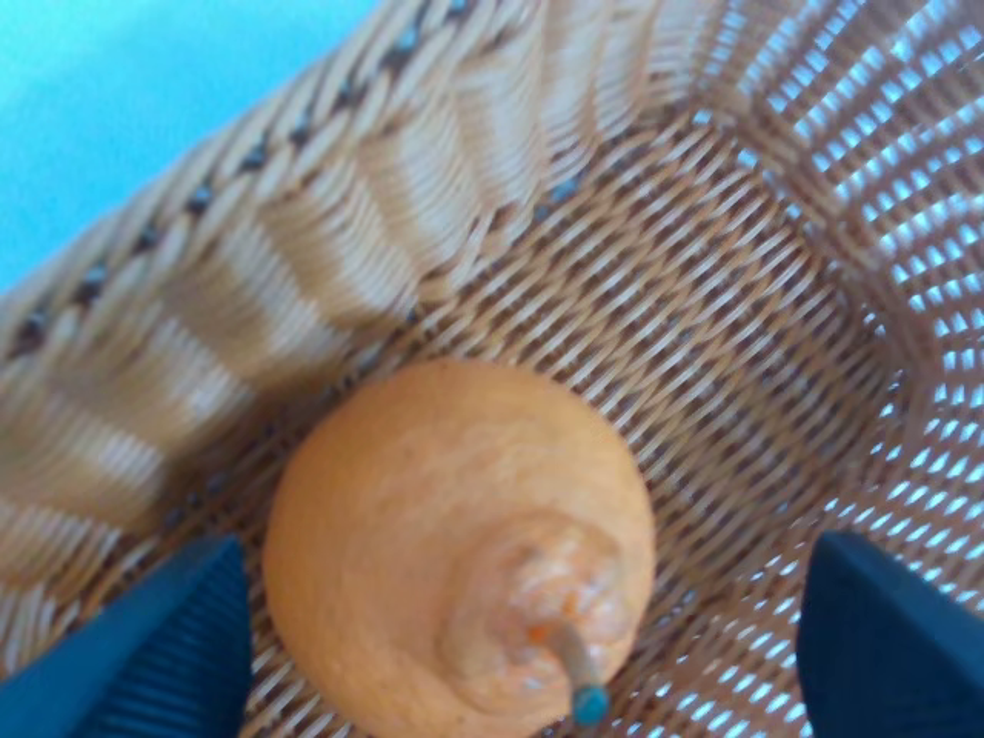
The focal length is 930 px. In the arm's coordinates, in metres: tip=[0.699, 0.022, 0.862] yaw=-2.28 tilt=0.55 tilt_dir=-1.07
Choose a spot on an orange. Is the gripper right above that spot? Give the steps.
Orange: at (458, 541)
Spot straight below the gripper: (479, 576)
Gap right in the picture ≈ -0.002 m
Gap up in the picture ≈ 0.005 m
Picture right, in the arm's axes = (cos(yaw), sin(yaw)) = (cos(-2.28), sin(-2.28)) = (-0.651, -0.759)
Picture up, in the arm's axes = (-sin(yaw), cos(yaw)) = (0.759, -0.651)
Move = gap right * picture right + gap up * picture up = -0.002 * (-0.651, -0.759) + 0.005 * (0.759, -0.651) = (0.005, -0.002) m
Target = tip + move = (0.699, 0.022) + (0.005, -0.002) = (0.704, 0.020) m
Length of the move = sqrt(0.005^2 + (-0.002)^2) = 0.005 m
Lined up (within 0.02 m)? 0.005 < 0.02, so yes
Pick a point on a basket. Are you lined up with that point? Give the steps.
Basket: at (463, 171)
Spot straight below the gripper: (479, 576)
Gap right in the picture ≈ 0.004 m
Gap up in the picture ≈ 0.080 m
Picture right, in the arm's axes = (cos(yaw), sin(yaw)) = (cos(-2.28), sin(-2.28)) = (-0.651, -0.759)
Picture up, in the arm's axes = (-sin(yaw), cos(yaw)) = (0.759, -0.651)
Move = gap right * picture right + gap up * picture up = 0.004 * (-0.651, -0.759) + 0.080 * (0.759, -0.651) = (0.058, -0.055) m
Target = tip + move = (0.699, 0.022) + (0.058, -0.055) = (0.757, -0.033) m
Length of the move = sqrt(0.058^2 + (-0.055)^2) = 0.080 m
Lined up (within 0.02 m)? 0.080 >= 0.02, so no
